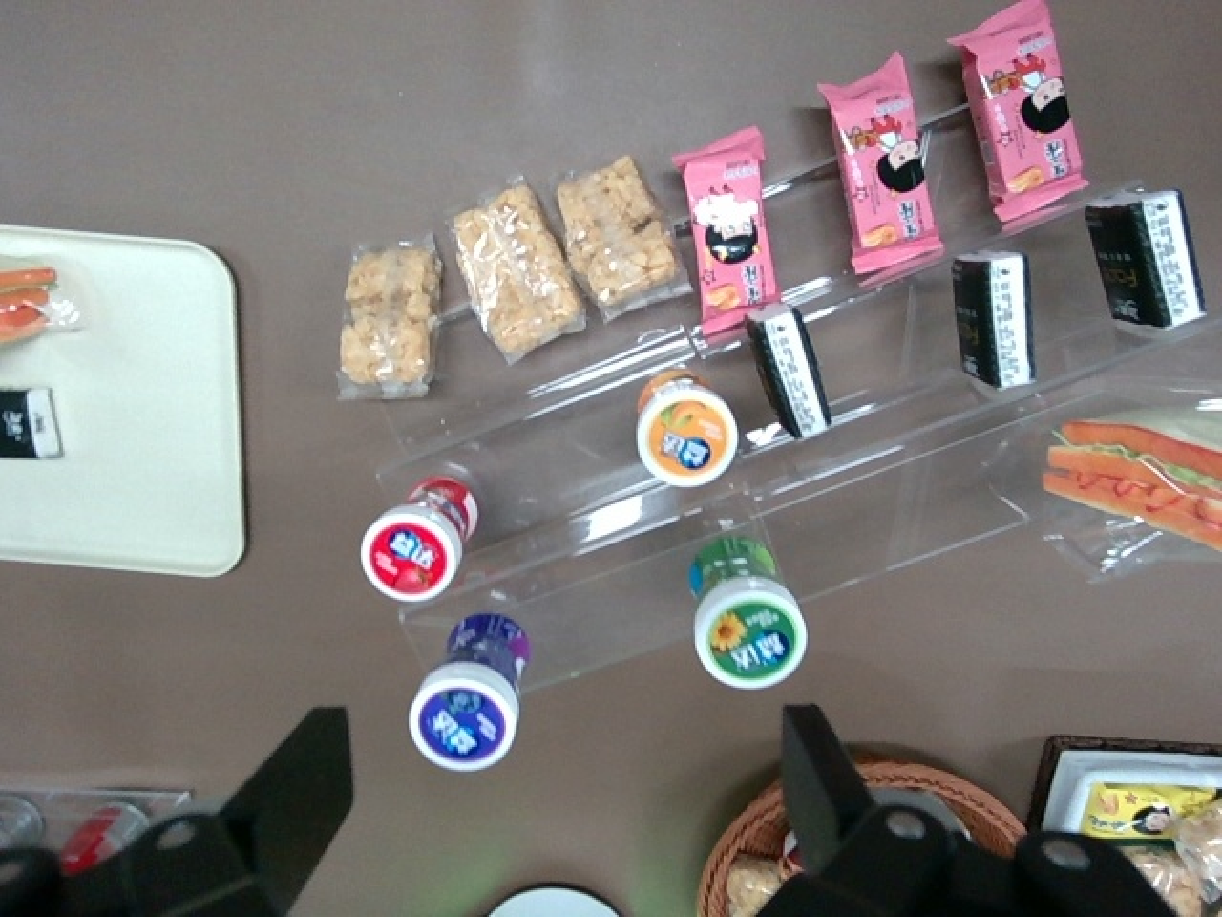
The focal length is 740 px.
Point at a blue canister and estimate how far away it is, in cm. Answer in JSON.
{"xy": [464, 707], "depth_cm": 37.4}
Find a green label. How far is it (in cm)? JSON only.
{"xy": [749, 639], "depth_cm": 36.4}
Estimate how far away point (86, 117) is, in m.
0.523
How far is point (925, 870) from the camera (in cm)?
8.7
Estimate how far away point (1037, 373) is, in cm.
43.1
